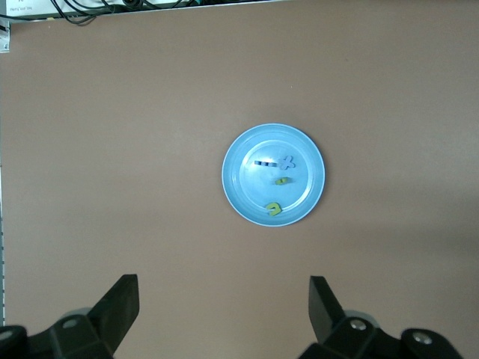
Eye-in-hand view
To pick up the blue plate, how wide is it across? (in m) About 0.202 metres.
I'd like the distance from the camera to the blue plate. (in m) About 0.577 metres.
